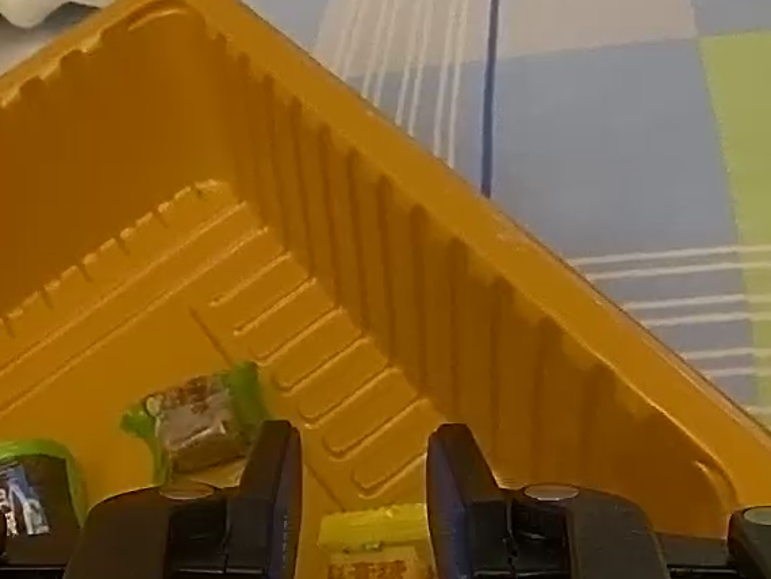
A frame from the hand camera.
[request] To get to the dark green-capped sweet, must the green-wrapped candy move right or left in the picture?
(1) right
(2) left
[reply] (2)
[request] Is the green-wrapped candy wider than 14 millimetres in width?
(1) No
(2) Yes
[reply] (2)
